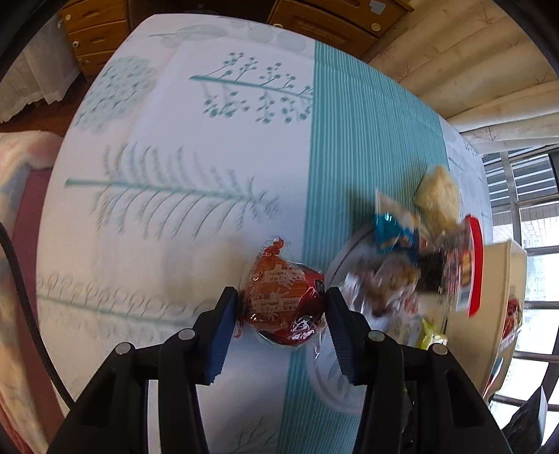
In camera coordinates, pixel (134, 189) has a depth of 0.123 metres.
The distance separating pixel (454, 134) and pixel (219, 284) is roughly 0.439 metres.
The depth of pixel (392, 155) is 0.204 metres.
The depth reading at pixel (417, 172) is 0.217 metres.
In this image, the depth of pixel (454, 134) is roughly 0.284 metres.
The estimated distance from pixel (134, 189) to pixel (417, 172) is 0.274 metres.
